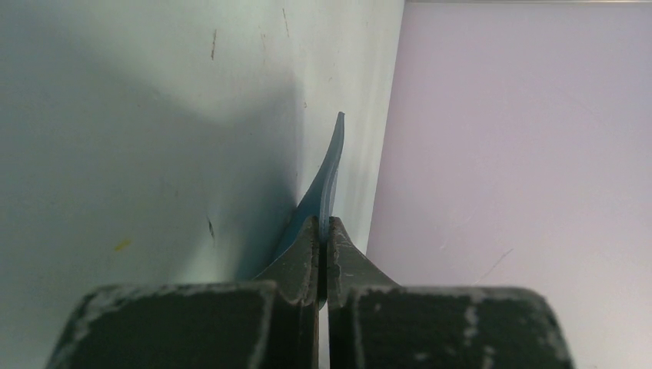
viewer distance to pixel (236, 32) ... 13.1 centimetres.
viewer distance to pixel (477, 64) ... 75.3 centimetres.
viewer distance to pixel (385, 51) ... 55.7 centimetres.
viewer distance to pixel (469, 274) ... 73.4 centimetres.
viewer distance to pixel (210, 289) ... 3.4 centimetres.
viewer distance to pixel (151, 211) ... 10.1 centimetres.
